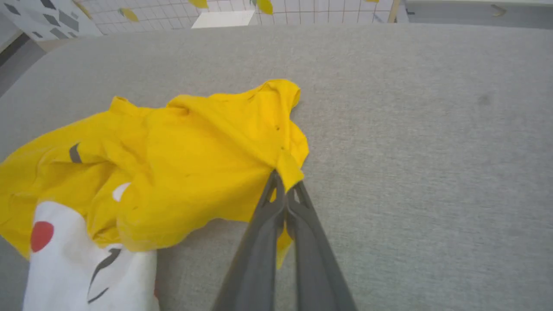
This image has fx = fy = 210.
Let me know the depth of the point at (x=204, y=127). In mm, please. 150 mm
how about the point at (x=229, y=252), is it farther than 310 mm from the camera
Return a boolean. False
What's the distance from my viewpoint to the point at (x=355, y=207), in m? 0.15 m
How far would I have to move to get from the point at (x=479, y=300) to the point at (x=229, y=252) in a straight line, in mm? 155 mm
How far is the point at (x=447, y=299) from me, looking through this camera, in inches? 5 in
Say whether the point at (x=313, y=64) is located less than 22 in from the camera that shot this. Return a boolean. True
